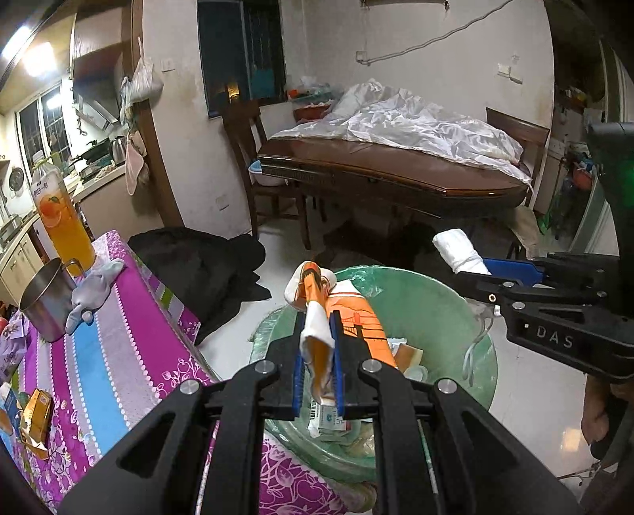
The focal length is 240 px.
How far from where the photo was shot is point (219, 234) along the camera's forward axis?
1.616 m

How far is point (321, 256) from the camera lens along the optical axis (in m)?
1.425

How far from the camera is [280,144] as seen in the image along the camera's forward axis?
85.0 centimetres

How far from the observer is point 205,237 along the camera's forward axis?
1.422 metres

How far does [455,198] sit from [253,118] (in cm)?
148.5

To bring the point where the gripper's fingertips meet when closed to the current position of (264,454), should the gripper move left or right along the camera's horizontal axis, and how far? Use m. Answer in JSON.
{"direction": "left", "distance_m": 0.045}

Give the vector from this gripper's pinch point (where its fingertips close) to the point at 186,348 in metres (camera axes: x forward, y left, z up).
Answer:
(0.107, 0.154, -0.065)

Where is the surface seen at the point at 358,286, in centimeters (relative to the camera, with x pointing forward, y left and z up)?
(31.3, -5.1, -3.2)

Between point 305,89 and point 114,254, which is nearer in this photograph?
point 114,254

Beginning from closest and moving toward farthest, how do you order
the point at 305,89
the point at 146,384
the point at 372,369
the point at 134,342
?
the point at 372,369 < the point at 146,384 < the point at 134,342 < the point at 305,89

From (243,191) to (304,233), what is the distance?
57.3 centimetres

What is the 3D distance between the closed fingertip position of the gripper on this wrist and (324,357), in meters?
0.037

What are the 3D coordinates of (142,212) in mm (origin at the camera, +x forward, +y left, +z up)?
(1293, 1188, 335)

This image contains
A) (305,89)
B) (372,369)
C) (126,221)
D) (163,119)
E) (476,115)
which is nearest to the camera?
(372,369)

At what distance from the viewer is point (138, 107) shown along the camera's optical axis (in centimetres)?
81.9

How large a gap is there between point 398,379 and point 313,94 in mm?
1906

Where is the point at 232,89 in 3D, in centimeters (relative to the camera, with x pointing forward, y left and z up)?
(128.3, 59.9, 118.4)

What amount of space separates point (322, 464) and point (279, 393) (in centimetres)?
16.0

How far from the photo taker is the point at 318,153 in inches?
27.43

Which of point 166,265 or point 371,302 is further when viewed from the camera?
point 166,265

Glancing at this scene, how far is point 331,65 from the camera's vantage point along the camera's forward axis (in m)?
1.476

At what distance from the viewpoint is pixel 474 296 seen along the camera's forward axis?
13.8 cm

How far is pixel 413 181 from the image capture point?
0.498 meters

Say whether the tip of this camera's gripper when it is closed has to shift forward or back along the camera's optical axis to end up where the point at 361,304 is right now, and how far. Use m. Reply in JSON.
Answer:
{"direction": "forward", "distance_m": 0.032}

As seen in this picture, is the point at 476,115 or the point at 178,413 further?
the point at 476,115

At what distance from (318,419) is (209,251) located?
126.9 centimetres

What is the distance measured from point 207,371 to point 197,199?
55.77 inches
